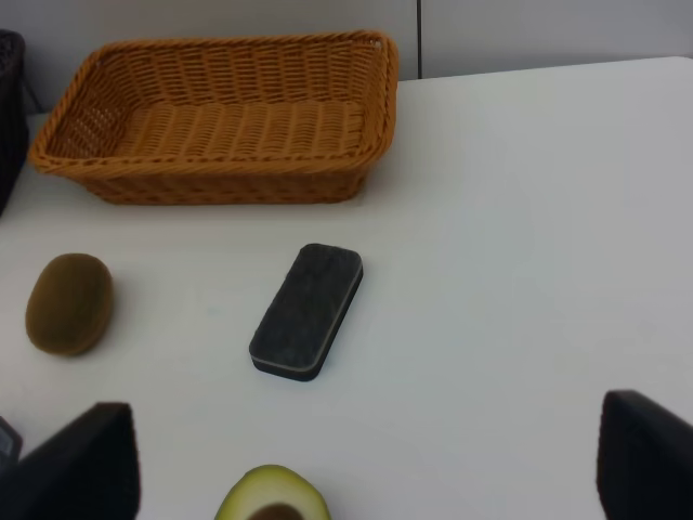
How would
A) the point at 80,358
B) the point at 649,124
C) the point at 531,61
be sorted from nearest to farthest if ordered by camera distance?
the point at 80,358 < the point at 649,124 < the point at 531,61

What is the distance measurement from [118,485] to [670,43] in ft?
2.364

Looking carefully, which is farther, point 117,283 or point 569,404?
point 117,283

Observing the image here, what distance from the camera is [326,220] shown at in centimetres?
54.8

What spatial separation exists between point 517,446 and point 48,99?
0.646 metres

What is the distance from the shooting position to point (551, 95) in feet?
2.065

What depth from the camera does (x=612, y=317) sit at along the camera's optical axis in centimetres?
45.4

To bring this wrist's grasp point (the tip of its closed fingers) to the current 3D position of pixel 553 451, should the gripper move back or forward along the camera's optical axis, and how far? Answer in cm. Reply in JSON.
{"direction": "forward", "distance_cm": 27.5}

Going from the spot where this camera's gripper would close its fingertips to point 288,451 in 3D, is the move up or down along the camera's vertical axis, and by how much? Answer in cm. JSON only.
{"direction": "down", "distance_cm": 8.7}

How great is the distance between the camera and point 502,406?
1.369ft

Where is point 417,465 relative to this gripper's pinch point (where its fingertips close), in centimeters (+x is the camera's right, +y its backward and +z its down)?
(4.0, -27.7, 9.1)

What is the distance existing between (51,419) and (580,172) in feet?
1.480

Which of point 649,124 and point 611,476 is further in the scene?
point 649,124

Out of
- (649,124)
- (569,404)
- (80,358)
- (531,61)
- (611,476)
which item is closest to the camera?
(611,476)

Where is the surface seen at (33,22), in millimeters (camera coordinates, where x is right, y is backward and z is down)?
(-324, -684, -252)

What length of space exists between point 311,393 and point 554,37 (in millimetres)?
462

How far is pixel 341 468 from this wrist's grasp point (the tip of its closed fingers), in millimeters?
297

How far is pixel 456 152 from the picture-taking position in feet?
1.937

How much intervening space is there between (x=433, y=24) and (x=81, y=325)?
448 mm

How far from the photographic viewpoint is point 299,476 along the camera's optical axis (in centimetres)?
36.6

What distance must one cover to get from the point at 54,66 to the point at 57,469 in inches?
28.88

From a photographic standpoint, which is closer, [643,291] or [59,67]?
[643,291]

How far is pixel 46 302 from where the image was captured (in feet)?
1.518

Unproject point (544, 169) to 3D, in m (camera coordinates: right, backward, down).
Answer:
(0.171, -0.561, -0.081)

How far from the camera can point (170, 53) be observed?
2.127 feet

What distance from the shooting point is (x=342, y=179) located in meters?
0.525

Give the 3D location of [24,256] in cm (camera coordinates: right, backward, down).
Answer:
(-27.1, -55.7, -0.7)
